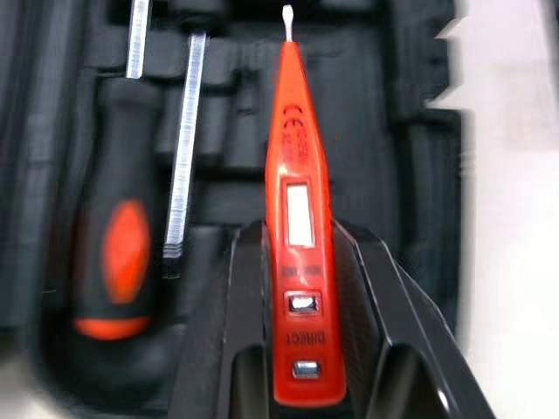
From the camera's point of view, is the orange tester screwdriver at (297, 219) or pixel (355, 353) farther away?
The orange tester screwdriver at (297, 219), by depth.
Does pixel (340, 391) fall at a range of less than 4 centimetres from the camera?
No.
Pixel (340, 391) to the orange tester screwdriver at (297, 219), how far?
I get 4.3 centimetres.
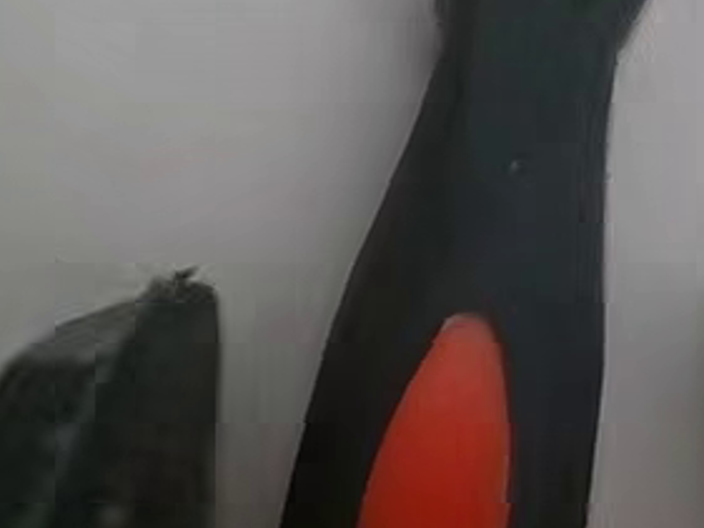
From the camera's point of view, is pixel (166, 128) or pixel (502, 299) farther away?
Pixel (166, 128), by depth.
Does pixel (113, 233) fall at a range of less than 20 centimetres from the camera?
Yes.
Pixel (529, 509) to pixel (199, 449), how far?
I get 3.3 centimetres.
